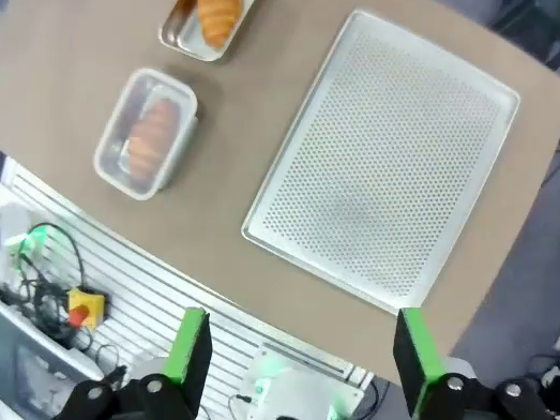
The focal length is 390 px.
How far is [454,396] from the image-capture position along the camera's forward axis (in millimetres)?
84

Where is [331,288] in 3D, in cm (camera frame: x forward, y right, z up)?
(60.6, 8.1, -12.5)

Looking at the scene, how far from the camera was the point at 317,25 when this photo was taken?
0.576m

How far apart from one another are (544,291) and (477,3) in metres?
1.258

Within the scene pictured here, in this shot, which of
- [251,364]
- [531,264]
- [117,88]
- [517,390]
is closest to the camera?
[517,390]

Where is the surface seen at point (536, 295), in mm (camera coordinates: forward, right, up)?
(1353, 1075, -360)

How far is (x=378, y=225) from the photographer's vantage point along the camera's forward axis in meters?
0.585

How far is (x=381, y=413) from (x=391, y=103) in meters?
1.490

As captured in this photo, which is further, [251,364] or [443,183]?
[251,364]

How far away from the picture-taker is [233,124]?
61.3 centimetres

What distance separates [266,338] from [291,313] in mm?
190

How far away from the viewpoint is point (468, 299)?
0.569m

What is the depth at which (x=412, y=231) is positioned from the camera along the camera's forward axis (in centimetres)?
57.6

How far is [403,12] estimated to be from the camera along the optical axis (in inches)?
21.67

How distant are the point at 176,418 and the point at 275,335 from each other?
719mm

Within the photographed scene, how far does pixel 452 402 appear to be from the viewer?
0.082 m

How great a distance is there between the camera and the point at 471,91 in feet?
1.785

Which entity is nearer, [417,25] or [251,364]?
[417,25]

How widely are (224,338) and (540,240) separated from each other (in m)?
1.308

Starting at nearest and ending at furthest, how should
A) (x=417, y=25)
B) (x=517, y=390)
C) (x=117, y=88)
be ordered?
(x=517, y=390)
(x=417, y=25)
(x=117, y=88)

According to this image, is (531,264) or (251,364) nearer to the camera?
(251,364)

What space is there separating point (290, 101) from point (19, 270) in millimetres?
771

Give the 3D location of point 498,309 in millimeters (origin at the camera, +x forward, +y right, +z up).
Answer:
(1384, 893, -409)
